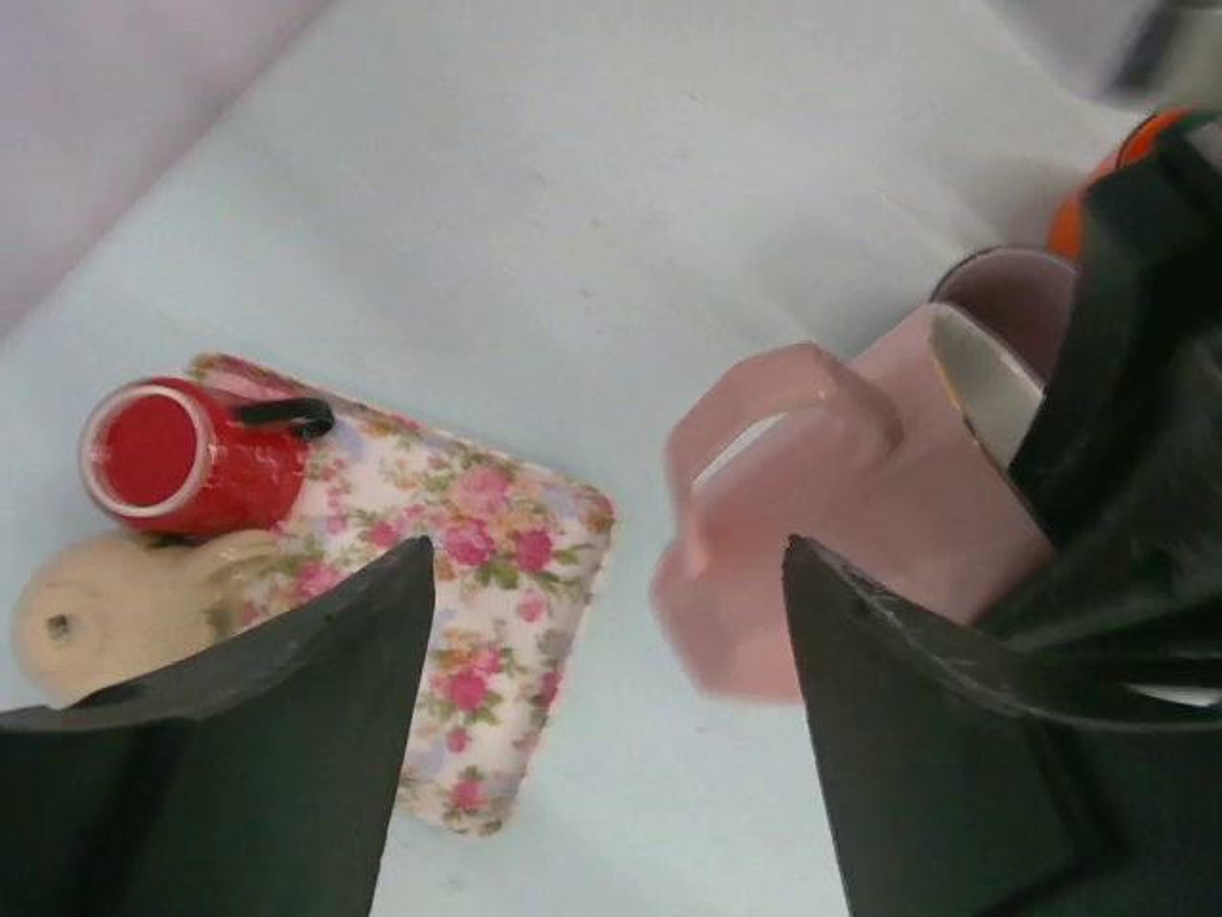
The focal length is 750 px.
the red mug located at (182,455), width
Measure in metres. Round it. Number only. 0.08
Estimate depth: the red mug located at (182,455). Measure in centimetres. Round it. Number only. 38
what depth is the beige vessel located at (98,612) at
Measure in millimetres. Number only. 377
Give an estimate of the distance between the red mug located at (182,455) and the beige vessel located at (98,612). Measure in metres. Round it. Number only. 0.09
